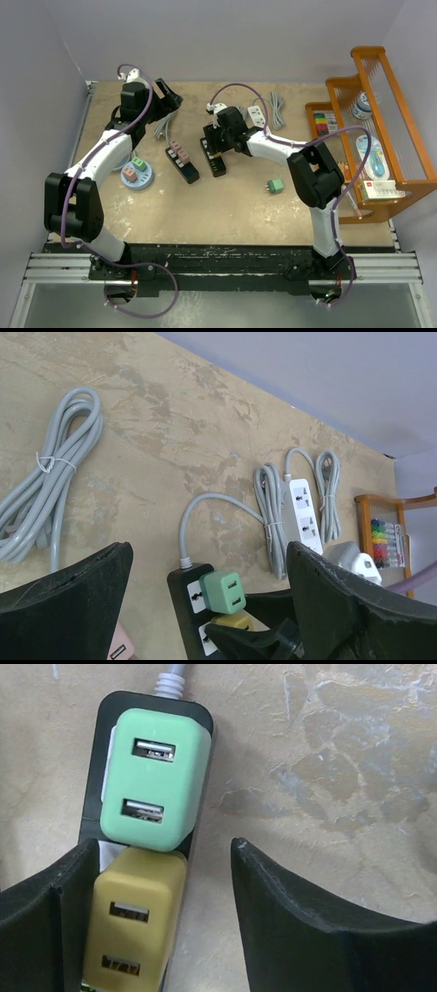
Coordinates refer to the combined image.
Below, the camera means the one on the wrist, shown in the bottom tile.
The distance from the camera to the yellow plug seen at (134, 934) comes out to 4.4 inches.
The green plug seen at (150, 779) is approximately 1.2 inches in width.
